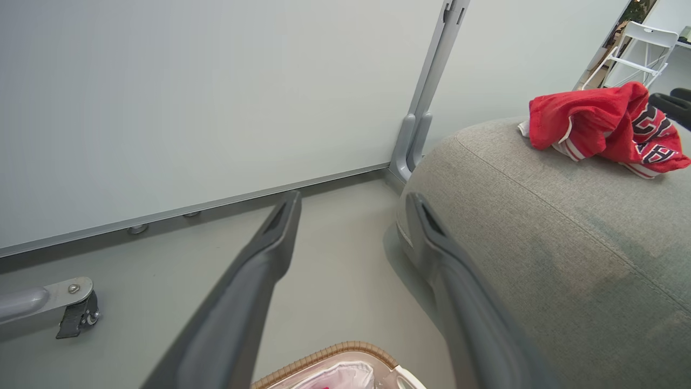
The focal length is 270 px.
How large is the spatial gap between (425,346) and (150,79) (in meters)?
0.64

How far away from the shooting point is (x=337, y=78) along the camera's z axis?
1.764ft

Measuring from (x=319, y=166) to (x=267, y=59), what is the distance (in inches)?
11.14

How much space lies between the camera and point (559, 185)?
0.34 m

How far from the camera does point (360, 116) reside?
2.083ft

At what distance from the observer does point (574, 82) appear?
1.16 m

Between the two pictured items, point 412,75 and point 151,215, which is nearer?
point 151,215

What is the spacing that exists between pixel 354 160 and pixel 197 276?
17.85 inches

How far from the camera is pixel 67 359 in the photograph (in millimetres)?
362

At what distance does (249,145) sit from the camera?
0.52 m

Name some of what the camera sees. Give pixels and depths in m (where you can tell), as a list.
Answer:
- grey metal post (432, 81): 0.692 m
- white folding chair (648, 34)

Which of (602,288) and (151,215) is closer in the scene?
(602,288)

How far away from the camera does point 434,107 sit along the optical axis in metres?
0.76

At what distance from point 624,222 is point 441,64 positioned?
0.53 metres

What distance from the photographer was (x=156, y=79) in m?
0.38

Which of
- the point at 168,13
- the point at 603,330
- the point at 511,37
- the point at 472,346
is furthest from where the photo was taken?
the point at 511,37

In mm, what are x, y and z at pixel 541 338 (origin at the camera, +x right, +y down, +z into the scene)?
(252, 199, 327)

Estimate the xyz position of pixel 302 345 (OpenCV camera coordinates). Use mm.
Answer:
(-78, 277, 446)
